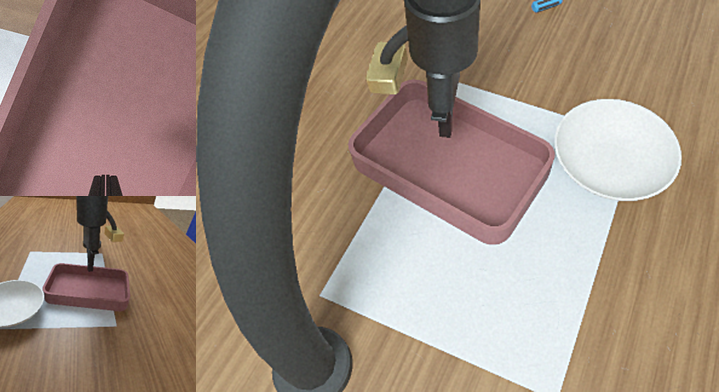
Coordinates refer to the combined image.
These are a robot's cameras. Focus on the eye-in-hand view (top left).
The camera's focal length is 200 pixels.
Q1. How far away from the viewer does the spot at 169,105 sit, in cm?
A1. 17.5

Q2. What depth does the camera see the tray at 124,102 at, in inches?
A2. 6.9

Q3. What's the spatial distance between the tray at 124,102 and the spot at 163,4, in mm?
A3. 88

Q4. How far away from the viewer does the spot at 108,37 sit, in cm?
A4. 16.7

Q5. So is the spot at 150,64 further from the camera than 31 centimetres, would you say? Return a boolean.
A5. False

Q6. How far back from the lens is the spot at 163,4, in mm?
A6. 151

